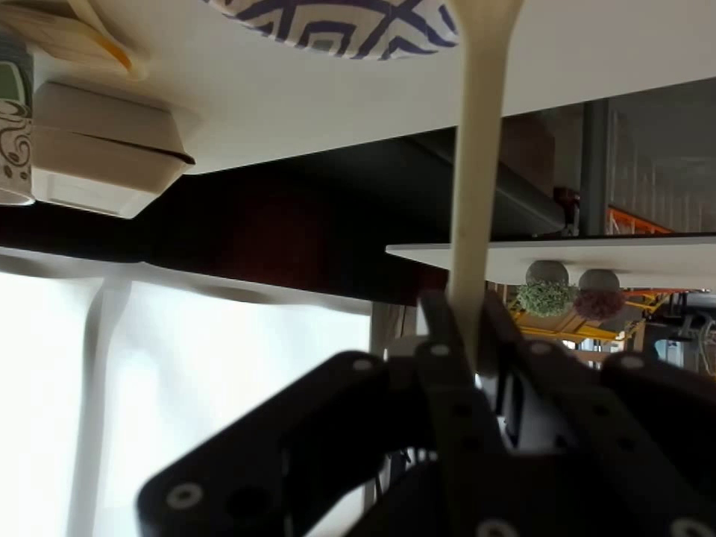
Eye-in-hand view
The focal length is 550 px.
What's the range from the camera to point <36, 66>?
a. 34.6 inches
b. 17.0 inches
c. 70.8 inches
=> b
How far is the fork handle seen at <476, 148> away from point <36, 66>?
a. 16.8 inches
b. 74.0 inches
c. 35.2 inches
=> a
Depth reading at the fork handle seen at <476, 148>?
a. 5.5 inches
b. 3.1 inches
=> a
